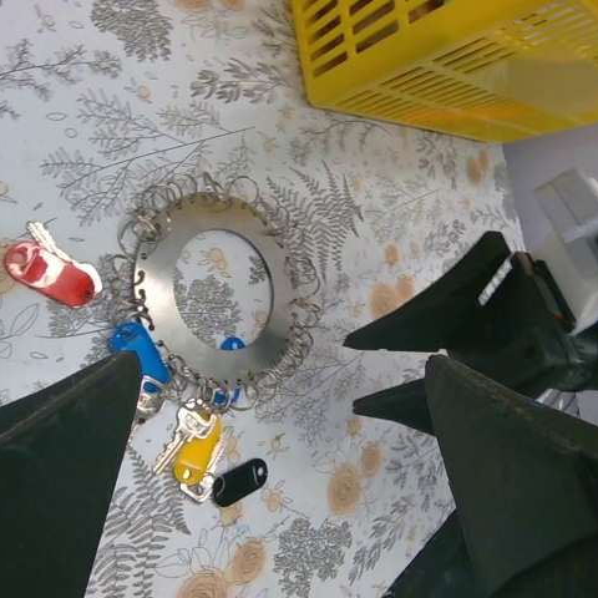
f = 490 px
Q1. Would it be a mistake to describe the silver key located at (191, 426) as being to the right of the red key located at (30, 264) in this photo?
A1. No

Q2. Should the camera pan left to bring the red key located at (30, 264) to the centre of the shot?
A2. Yes

